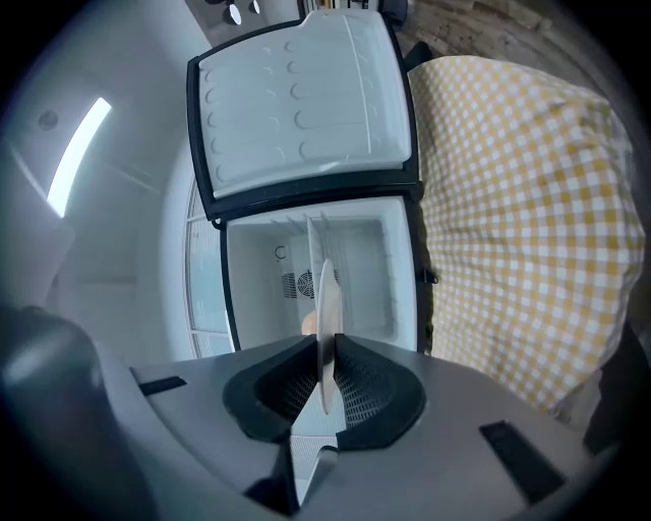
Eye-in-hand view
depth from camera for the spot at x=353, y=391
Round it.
3 inches

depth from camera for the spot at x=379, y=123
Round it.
8 inches

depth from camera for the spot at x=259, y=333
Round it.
16 inches

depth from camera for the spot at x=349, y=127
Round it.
8 inches

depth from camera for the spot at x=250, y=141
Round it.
9 inches

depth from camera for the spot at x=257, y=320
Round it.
16 inches

